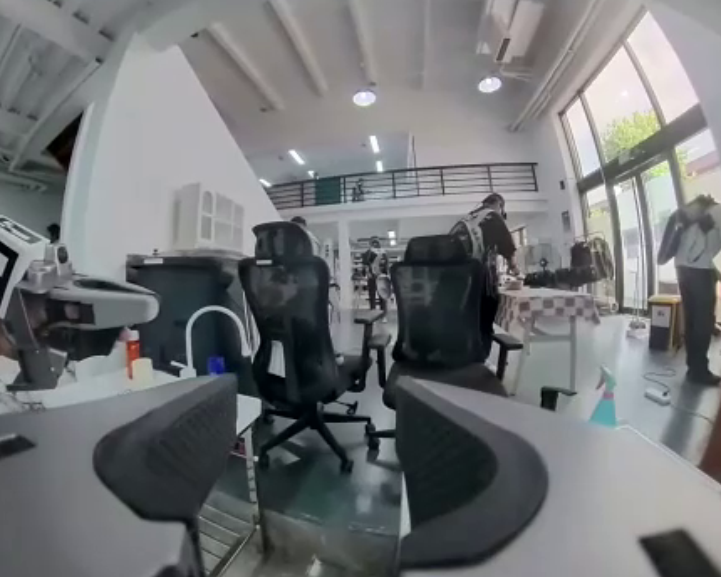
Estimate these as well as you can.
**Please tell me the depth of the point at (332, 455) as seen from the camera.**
1.25 meters

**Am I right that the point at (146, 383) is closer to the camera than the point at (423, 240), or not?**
yes

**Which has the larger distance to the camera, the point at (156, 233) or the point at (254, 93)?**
the point at (254, 93)

